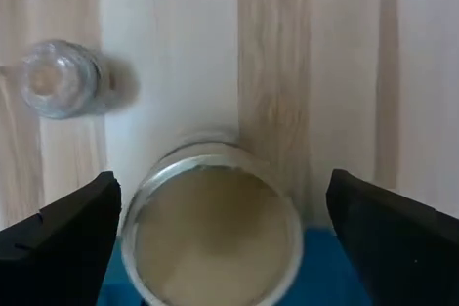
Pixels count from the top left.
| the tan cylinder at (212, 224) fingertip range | 0.5 inches. |
